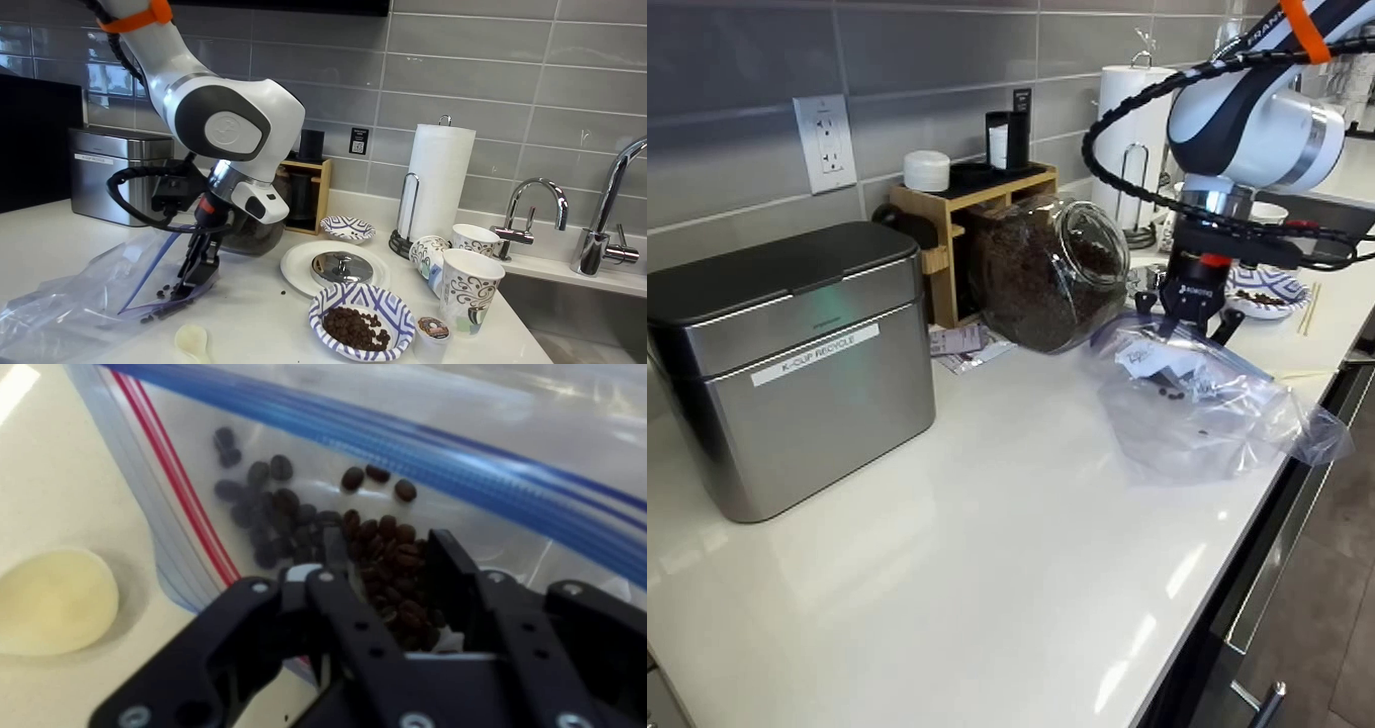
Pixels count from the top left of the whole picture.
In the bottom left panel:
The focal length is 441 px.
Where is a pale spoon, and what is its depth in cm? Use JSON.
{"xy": [55, 601], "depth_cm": 15.6}
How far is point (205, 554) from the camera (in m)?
0.175
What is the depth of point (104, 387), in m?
0.171
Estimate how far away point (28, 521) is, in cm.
16.5
